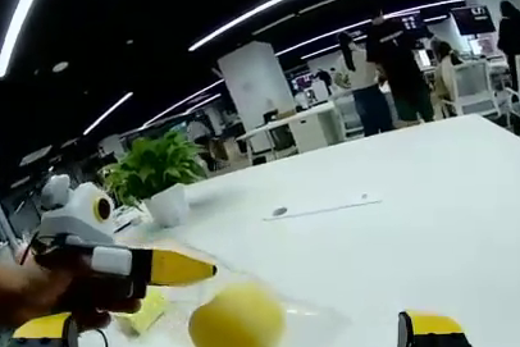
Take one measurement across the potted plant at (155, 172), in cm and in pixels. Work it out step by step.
Real size ≈ 27.1 cm
Endpoints: (141, 201), (176, 132)
Size in the image = √((176 - 141)² + (201 - 132)²) = 77 px
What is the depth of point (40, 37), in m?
1.929
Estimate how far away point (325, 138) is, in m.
2.952
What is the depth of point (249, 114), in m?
5.284
